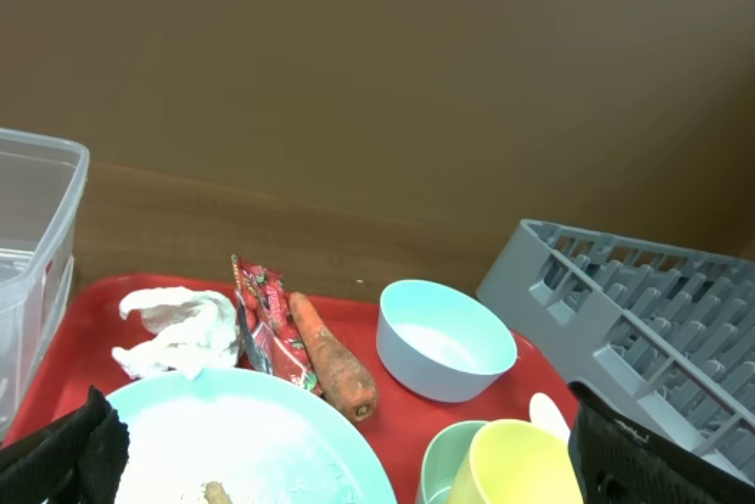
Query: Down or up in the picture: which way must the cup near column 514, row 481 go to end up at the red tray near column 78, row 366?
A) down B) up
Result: B)
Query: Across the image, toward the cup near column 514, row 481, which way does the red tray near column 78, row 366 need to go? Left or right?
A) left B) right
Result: B)
